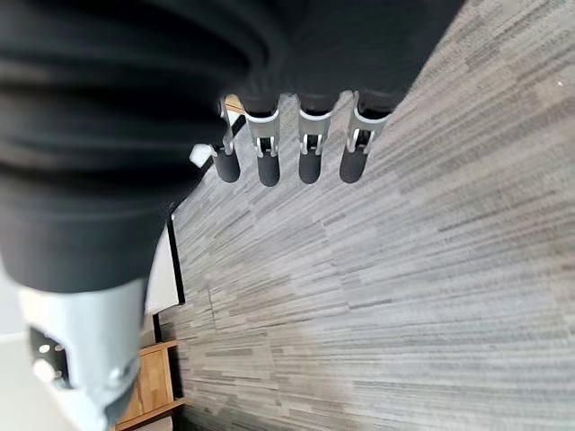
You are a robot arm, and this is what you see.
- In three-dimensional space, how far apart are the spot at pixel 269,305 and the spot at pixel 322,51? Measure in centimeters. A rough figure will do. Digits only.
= 96
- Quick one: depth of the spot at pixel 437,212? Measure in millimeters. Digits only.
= 581
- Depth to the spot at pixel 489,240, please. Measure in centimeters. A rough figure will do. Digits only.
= 52
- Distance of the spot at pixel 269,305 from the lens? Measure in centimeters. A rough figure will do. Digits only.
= 98
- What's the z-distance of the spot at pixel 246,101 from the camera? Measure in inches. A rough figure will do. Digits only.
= 4
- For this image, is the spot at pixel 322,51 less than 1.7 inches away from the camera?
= no
